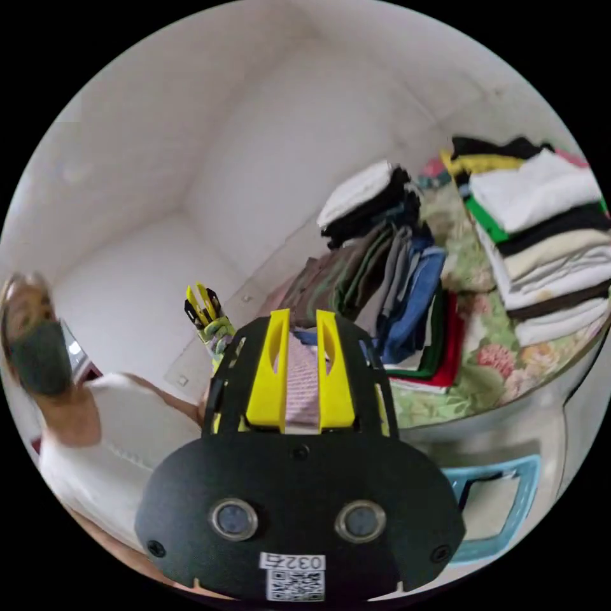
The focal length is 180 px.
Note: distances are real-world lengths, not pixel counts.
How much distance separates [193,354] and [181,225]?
5.815ft

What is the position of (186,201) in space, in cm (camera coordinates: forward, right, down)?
(189.9, -162.0, -150.8)

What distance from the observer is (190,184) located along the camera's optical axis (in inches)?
66.61

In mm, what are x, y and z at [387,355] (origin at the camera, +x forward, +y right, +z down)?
(208, 106, 56)

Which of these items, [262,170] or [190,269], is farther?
[190,269]

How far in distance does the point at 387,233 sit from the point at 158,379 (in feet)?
6.67

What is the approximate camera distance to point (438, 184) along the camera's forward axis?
0.90m

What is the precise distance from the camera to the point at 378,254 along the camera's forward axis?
245mm

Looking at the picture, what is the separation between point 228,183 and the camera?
156.3cm

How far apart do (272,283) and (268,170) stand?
1.34m

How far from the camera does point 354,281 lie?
9.36 inches

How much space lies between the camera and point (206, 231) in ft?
7.02

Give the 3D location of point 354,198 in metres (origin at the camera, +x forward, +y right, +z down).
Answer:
(0.475, 0.156, -0.344)

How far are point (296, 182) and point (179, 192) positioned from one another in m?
1.58

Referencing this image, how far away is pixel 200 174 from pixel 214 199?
1.296ft

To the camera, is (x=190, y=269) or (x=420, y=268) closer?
(x=420, y=268)

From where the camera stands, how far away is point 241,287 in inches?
88.69

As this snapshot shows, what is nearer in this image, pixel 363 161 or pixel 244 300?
pixel 363 161

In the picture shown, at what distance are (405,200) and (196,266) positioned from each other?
7.453 feet

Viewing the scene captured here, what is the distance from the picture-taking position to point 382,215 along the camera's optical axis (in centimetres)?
46.5

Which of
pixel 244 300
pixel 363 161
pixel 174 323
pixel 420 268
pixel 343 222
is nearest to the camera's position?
pixel 420 268

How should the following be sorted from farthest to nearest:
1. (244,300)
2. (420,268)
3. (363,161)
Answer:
(244,300), (363,161), (420,268)

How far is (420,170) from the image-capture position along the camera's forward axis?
1009 mm
